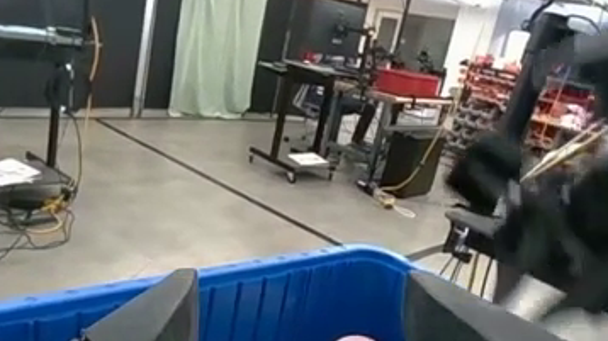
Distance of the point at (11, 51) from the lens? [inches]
It's roughly 110.0 in from the lens.
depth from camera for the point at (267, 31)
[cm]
The depth is 568.1 cm.
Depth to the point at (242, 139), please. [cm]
The point at (242, 139) sits about 554.9 cm away.
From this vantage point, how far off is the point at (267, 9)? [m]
I'd say 5.658 m.
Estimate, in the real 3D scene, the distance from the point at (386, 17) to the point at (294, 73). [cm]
roughly 134.3 cm
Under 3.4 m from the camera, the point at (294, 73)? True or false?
False.
